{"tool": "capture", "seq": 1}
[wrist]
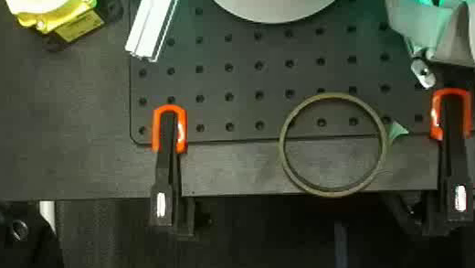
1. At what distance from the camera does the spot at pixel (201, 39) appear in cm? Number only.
57.2
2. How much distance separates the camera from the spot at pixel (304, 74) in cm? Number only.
55.5
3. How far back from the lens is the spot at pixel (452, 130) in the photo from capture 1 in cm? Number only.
51.5
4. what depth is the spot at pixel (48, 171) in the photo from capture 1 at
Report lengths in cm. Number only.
57.8
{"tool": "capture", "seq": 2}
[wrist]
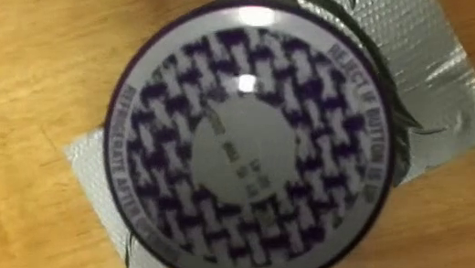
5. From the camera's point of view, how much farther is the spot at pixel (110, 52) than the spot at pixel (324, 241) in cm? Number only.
9.4
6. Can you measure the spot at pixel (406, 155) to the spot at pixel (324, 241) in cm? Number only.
9.9
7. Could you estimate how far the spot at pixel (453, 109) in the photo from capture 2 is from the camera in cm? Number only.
27.4
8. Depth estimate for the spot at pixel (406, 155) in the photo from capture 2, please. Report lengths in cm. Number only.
27.7
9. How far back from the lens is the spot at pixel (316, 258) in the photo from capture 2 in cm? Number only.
19.0
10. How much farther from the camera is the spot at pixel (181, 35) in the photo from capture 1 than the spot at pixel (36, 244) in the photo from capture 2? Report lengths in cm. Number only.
28.3
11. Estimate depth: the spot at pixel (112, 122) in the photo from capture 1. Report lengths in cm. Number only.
57.5
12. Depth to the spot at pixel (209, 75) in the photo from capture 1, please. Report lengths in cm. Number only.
56.6
